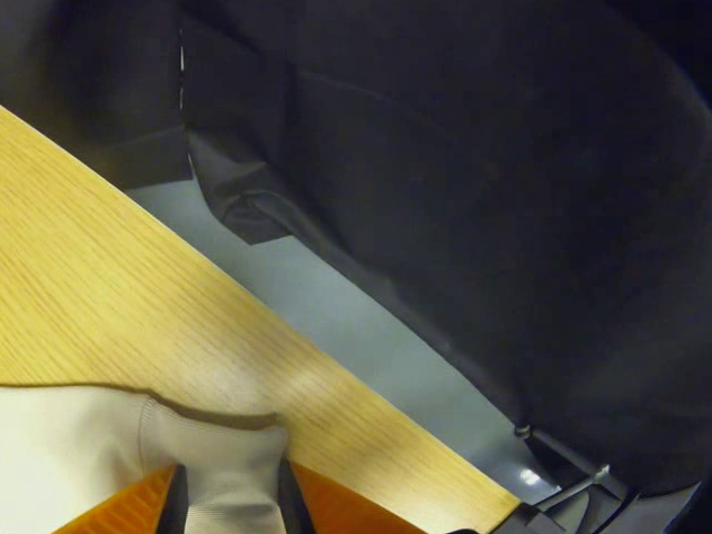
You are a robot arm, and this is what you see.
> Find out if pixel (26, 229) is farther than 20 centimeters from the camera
no
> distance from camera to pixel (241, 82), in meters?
0.52 meters
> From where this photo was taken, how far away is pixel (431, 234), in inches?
23 inches
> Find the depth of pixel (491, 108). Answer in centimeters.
34 centimeters
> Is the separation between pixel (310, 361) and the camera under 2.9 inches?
no
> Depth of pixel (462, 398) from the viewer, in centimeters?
99 centimeters
